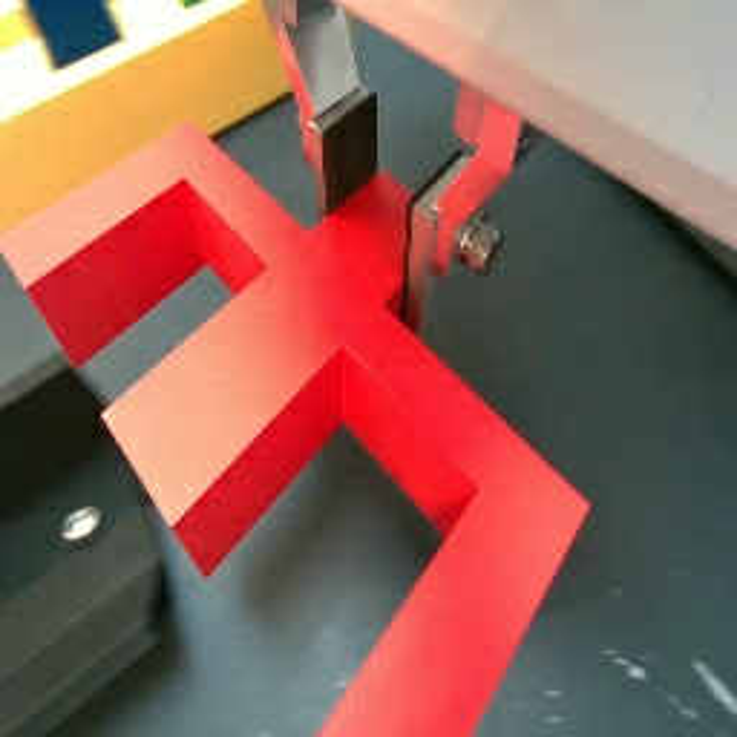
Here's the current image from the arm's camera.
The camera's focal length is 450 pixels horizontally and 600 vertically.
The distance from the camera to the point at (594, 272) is 0.23 metres.
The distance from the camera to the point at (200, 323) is 0.23 metres.
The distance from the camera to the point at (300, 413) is 0.12 metres.
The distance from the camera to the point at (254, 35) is 0.26 metres.
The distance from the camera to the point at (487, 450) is 0.11 metres.
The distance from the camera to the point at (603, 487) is 0.19 metres.
